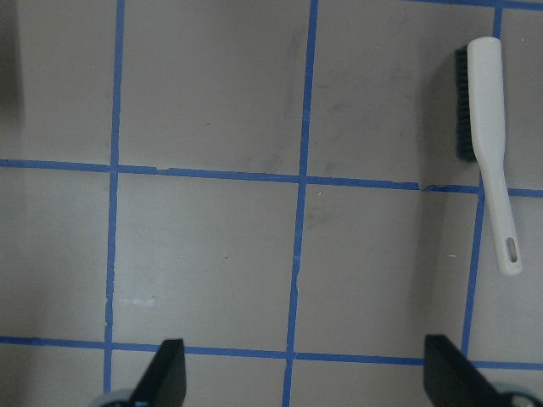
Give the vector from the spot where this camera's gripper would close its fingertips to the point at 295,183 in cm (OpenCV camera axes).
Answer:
(1.4, -8.3, 35.6)

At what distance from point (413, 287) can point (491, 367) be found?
6.36 inches

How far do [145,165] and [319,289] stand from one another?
0.925 feet

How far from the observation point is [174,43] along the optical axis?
0.498m

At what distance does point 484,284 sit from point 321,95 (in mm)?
336

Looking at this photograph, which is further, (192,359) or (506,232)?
(192,359)

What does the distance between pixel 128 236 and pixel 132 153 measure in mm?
109

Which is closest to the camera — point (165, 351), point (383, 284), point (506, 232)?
point (165, 351)

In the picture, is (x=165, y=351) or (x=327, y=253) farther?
(x=327, y=253)

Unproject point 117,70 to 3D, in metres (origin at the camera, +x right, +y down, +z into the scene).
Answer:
(-0.203, -0.166, 0.499)

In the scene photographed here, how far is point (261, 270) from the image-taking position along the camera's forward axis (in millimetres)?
524

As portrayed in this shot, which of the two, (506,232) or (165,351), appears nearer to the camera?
(165,351)

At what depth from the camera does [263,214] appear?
51.8cm

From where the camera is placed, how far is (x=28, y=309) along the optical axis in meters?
0.523

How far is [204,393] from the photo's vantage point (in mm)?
537

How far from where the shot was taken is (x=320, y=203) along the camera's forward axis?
518 millimetres

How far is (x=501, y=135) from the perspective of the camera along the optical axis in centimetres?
45.6

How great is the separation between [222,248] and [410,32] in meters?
0.370

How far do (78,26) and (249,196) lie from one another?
0.304 metres

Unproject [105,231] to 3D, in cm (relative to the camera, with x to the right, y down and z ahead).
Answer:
(-22.5, 4.0, 51.6)

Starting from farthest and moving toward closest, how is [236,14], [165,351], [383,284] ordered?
1. [383,284]
2. [236,14]
3. [165,351]

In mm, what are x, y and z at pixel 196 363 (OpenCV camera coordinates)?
(-109, 221, 533)

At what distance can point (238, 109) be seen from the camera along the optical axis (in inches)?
19.92

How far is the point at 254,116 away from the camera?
507 mm

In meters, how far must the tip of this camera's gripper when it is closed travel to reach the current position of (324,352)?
0.406

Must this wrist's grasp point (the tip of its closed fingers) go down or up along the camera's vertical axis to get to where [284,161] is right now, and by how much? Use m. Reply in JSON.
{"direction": "up", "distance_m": 0.112}

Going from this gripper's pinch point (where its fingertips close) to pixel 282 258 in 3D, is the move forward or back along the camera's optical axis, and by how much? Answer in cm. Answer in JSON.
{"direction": "forward", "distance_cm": 36.3}
